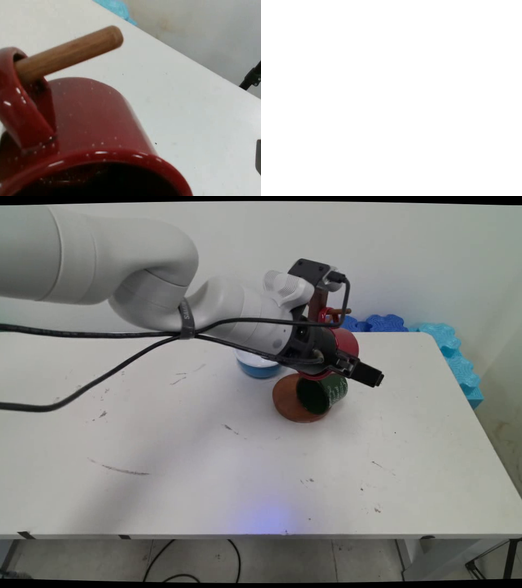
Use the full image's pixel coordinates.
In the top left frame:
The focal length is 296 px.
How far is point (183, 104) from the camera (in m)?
0.498
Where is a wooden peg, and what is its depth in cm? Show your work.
Position in the image: (69, 51)
Opposite edges: (18, 73), (121, 33)
Size in pixels = √((121 − 18)² + (73 − 33)²) = 110 px
Real size ≈ 4.5 cm
Distance from the camera = focal length × real size ÷ size in pixels = 296 × 4.5 ÷ 110 = 12.1 cm
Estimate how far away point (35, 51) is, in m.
0.479
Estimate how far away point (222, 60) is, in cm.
103.2
